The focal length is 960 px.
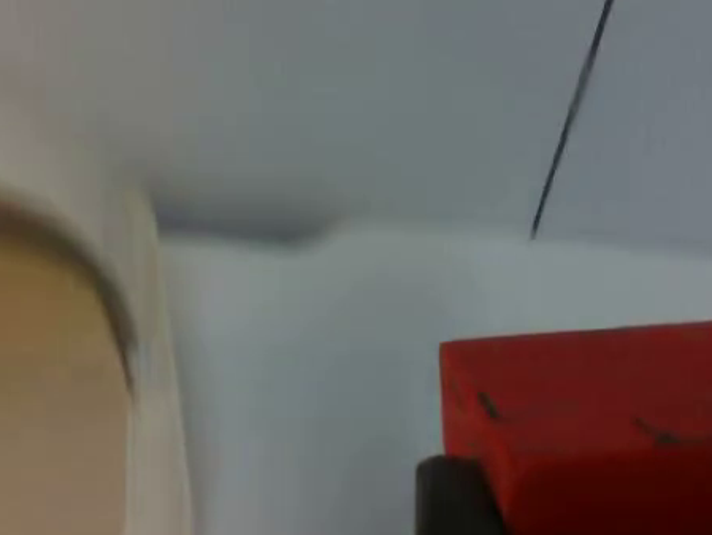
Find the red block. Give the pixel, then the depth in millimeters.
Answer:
(643, 462), 100 millimeters

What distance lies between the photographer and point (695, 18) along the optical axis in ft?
1.644

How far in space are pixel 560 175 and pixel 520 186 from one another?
0.98 inches

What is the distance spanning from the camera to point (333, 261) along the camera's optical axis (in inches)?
24.18

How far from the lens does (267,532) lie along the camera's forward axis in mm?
504

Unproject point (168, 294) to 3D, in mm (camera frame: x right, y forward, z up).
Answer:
(-115, 591, -17)

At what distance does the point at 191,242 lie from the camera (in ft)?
2.025

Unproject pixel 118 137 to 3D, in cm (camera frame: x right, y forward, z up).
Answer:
(-14.8, 59.7, 8.1)

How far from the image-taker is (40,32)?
21.12 inches

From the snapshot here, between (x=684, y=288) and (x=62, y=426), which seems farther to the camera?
(x=684, y=288)

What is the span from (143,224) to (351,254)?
209 mm

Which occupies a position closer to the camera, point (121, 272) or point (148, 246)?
point (121, 272)

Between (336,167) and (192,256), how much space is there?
0.108 meters

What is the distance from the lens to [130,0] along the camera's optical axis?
0.515m

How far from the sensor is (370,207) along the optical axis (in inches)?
24.87

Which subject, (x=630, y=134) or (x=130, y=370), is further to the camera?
(x=630, y=134)

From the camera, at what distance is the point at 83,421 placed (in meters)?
0.529
